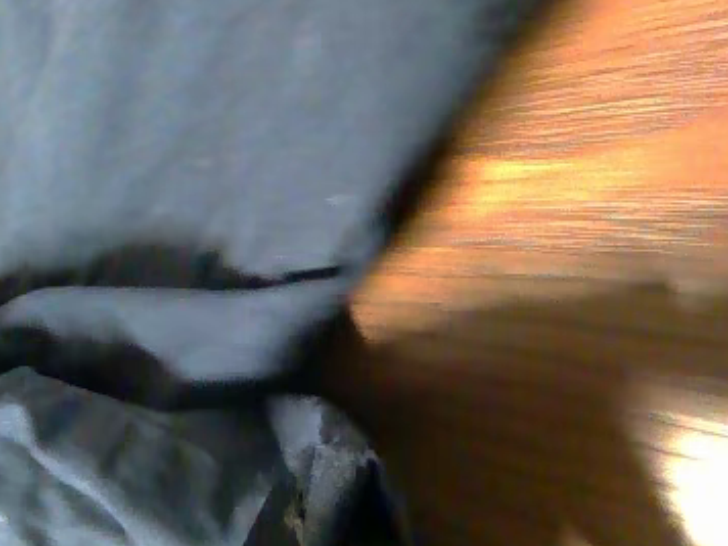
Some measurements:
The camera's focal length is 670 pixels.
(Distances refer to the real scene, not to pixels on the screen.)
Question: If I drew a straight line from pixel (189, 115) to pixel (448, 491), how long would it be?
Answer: Just about 4.2 in.

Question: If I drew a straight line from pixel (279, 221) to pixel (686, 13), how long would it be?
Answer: Just about 3.2 in.

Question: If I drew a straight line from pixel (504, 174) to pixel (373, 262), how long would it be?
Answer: Just about 1.2 in.

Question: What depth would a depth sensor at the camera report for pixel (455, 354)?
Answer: I'd estimate 4.2 in.

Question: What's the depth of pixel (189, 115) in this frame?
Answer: Approximately 6.3 in.

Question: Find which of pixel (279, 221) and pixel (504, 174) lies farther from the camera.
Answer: Farther: pixel (279, 221)

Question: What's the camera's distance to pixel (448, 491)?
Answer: Close to 4.3 in.

